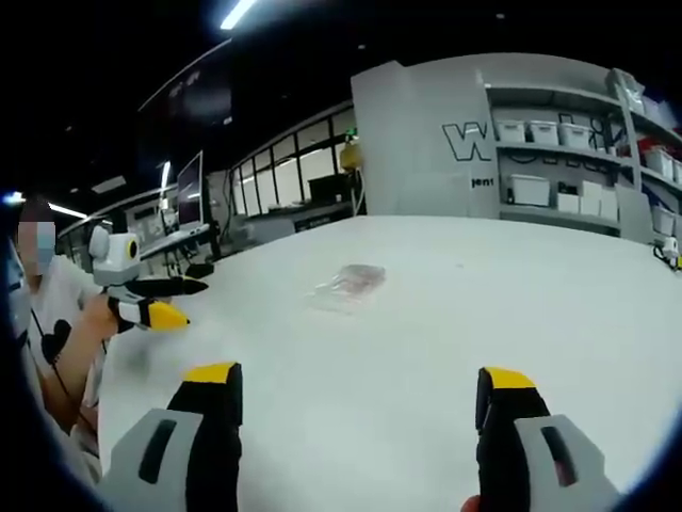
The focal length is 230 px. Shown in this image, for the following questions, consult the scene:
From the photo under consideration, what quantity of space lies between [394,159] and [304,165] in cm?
244.2

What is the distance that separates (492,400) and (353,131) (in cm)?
382.5

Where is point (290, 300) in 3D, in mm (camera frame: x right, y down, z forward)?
(-101, 60, 350)

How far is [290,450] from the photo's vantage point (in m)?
0.115

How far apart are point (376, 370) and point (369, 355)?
2.3 centimetres

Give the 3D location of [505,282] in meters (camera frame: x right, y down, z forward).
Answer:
(0.251, 0.031, 0.306)

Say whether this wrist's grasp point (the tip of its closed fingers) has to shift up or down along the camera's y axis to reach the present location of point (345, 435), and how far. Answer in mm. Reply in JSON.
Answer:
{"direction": "down", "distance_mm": 70}

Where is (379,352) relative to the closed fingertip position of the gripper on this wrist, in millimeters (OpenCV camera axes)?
(16, 36, 88)

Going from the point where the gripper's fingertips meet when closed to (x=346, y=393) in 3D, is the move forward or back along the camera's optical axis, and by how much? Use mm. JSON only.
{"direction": "forward", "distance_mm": 42}

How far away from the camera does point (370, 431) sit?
13.0 cm

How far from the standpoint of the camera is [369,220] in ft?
3.455

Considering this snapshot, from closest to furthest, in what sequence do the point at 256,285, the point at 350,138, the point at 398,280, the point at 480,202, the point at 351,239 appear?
the point at 398,280, the point at 256,285, the point at 351,239, the point at 480,202, the point at 350,138

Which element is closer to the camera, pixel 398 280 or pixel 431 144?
pixel 398 280

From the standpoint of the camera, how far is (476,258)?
418 mm

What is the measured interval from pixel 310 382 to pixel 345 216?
102.35 inches

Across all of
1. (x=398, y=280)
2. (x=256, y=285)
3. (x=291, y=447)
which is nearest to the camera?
(x=291, y=447)

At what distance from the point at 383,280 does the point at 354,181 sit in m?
2.514

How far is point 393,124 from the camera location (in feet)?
7.107

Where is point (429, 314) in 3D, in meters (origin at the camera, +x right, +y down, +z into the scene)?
(0.097, 0.064, 0.267)

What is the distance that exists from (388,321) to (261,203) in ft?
18.441

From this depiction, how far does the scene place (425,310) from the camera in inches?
10.84

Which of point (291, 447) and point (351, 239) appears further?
point (351, 239)

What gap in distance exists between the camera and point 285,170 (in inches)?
174.45

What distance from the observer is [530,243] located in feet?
1.510

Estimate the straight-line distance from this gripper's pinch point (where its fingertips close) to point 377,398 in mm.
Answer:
65

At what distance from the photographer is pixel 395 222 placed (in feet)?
3.059

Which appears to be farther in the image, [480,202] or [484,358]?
[480,202]
